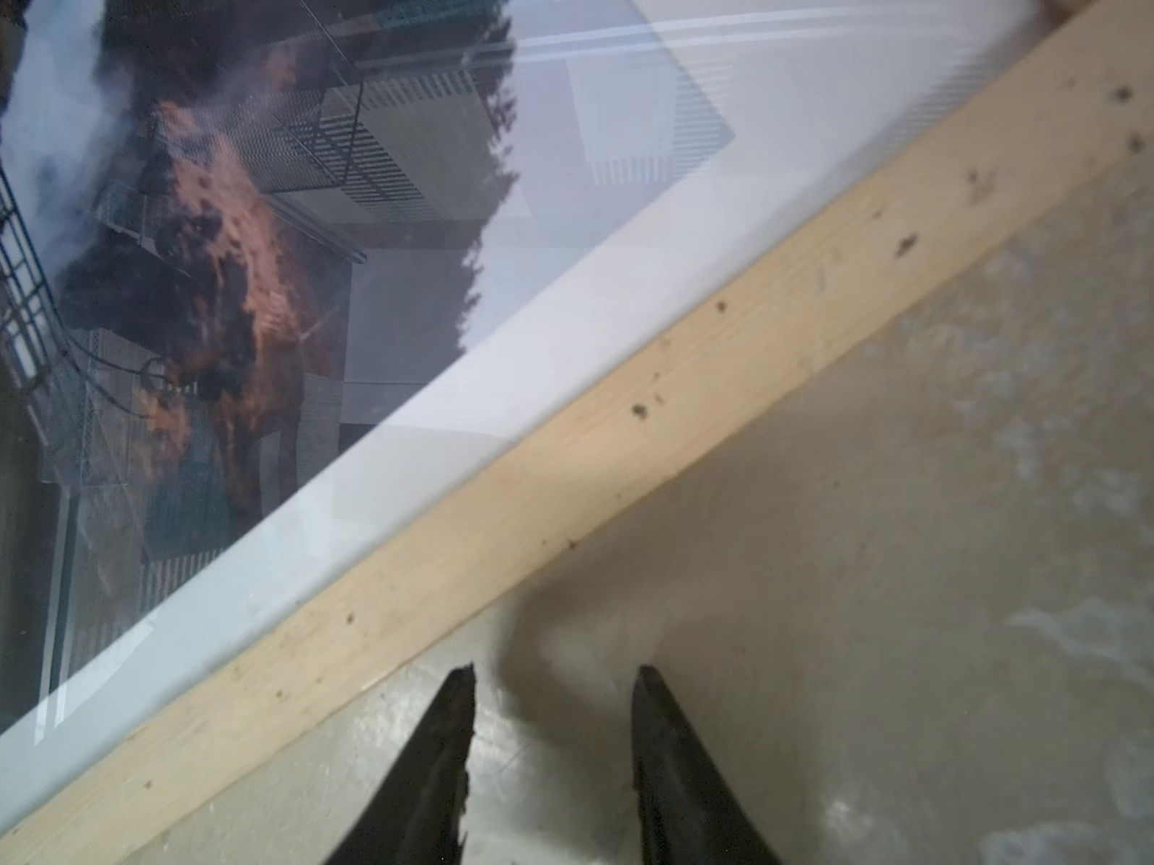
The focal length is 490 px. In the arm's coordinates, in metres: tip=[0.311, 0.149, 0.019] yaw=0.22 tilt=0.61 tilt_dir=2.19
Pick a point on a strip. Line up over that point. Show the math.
Strip: at (447, 551)
Spot straight below the gripper: (556, 689)
Gap right in the picture: about -0.022 m
Gap up in the picture: about 0.026 m
Picture right, in the arm's axes = (cos(yaw), sin(yaw)) = (cos(0.22), sin(0.22)) = (0.976, 0.218)
Picture up, in the arm's axes = (-sin(yaw), cos(yaw)) = (-0.218, 0.976)
Move = gap right * picture right + gap up * picture up = -0.022 * (0.976, 0.218) + 0.026 * (-0.218, 0.976) = (-0.027, 0.021) m
New position = tip + move = (0.311, 0.149) + (-0.027, 0.021) = (0.284, 0.170) m
Distance to move = sqrt((-0.027)^2 + 0.021^2) = 0.034 m
Lined up to begin with (within 0.02 m)? 0.034 >= 0.02, so no
